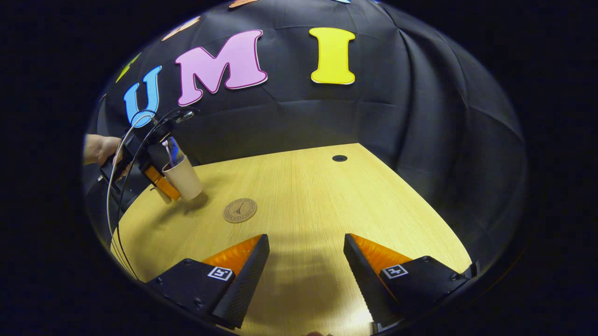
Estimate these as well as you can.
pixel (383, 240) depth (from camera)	208 millimetres
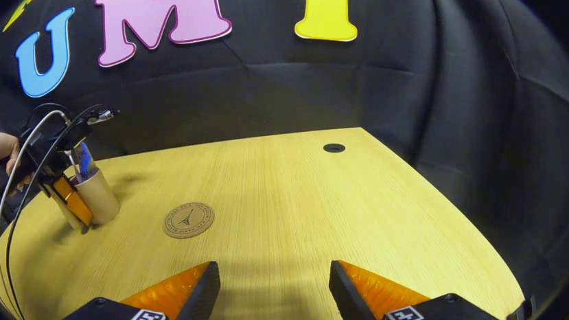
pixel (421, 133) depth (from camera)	617 millimetres
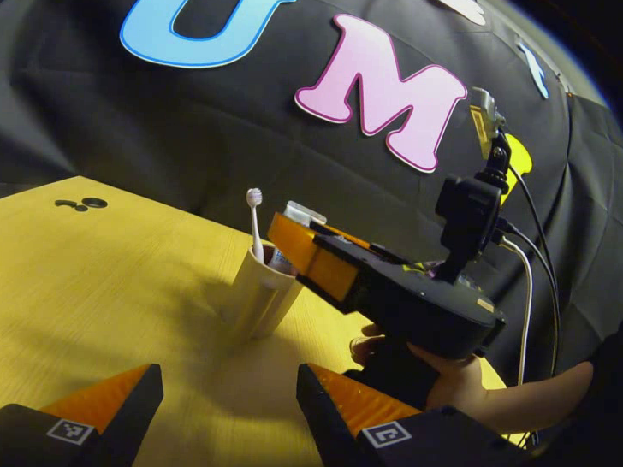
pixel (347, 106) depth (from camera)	491 millimetres
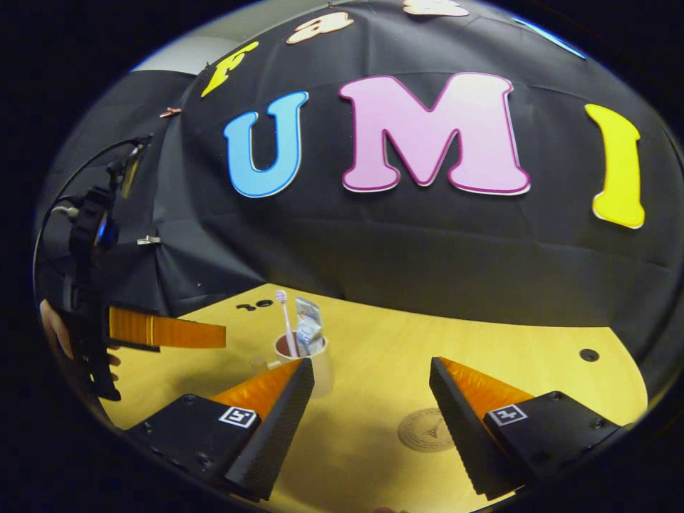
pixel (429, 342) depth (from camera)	399 millimetres
